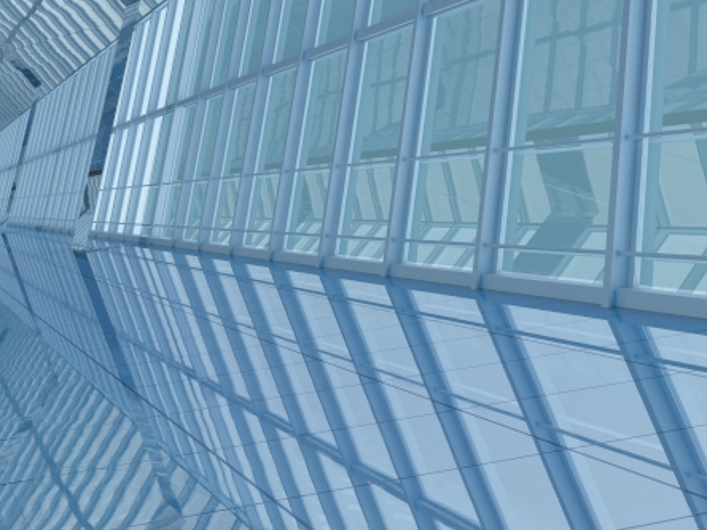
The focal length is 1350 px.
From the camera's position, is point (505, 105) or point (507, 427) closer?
point (507, 427)

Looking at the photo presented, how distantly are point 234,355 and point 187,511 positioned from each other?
362 cm

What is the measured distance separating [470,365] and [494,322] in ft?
5.10

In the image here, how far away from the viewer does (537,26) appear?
34.6 m

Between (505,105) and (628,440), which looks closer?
(628,440)

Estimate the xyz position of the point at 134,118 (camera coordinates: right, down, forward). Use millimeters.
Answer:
(-3801, -2368, 24294)

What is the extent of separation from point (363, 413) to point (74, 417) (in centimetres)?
147

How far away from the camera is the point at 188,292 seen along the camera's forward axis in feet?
43.2

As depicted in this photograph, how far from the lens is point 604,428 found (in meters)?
5.33

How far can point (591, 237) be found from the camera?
35.0 metres

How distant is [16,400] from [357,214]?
22.7 metres

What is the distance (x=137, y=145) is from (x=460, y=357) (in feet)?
57.9

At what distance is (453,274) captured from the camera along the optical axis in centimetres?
1119

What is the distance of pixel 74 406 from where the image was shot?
7107mm

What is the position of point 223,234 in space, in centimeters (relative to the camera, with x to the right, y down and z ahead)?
(-298, -64, 3308)

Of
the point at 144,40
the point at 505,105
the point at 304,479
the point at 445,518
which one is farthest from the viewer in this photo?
the point at 144,40

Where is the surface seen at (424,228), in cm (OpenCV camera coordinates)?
(151, -78, 3070)

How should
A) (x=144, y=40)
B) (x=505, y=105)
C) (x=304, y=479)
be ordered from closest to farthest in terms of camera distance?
(x=304, y=479), (x=505, y=105), (x=144, y=40)

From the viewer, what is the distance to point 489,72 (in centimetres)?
3299

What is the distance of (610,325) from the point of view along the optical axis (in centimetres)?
795

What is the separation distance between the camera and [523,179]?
3315 centimetres

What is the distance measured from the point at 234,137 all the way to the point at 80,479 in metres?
28.5

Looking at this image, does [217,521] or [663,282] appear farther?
[663,282]
